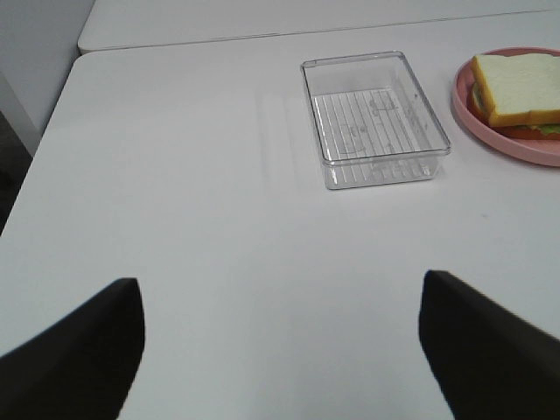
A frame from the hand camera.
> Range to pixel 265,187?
Roughly 48.3cm from the viewpoint.
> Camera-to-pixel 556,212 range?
Maybe 44.2cm.
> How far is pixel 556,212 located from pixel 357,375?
27.1cm
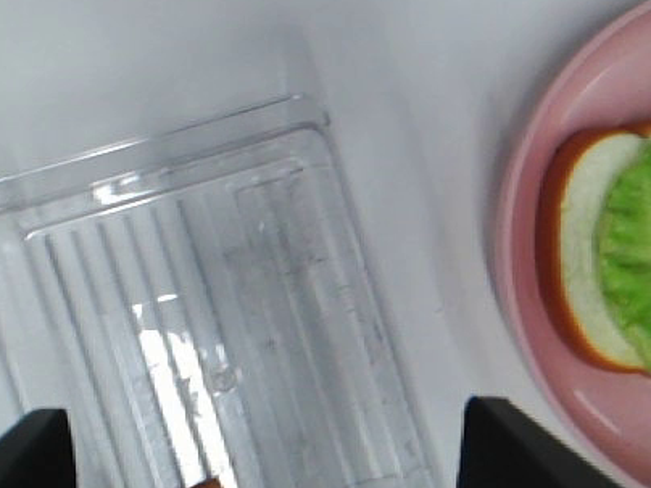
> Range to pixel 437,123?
Roughly 32.7cm from the viewpoint.
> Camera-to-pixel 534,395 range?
Maybe 33.3cm.
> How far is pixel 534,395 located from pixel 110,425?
17.2cm
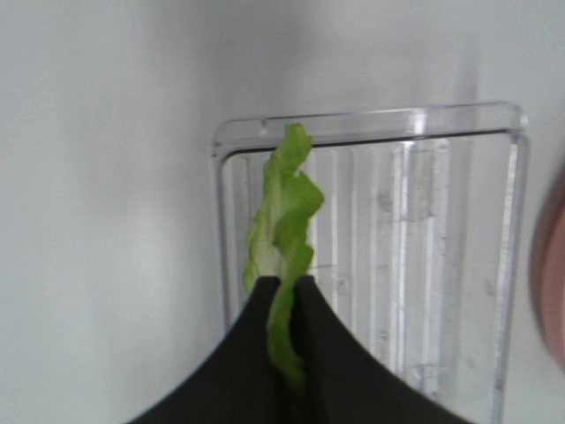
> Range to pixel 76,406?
Roughly 22.7cm from the viewpoint.
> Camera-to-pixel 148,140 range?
Maybe 20.9cm.
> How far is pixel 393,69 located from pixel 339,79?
2.9cm
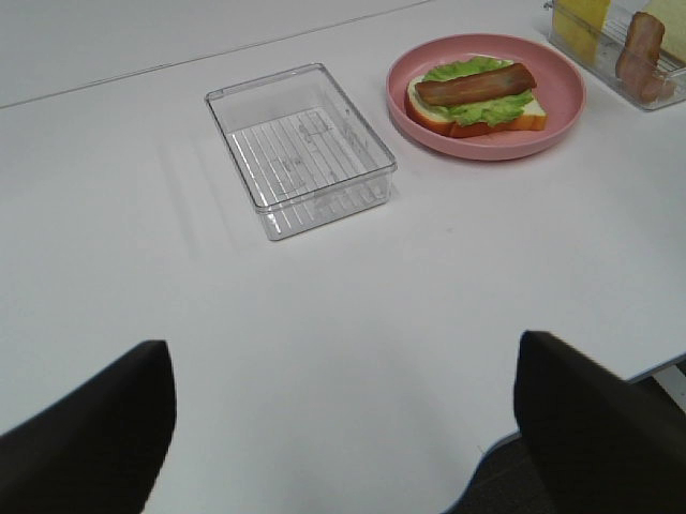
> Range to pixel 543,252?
Roughly 45.4cm from the viewpoint.
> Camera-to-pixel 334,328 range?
Maybe 41.3cm.
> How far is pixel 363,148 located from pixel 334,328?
19.8cm
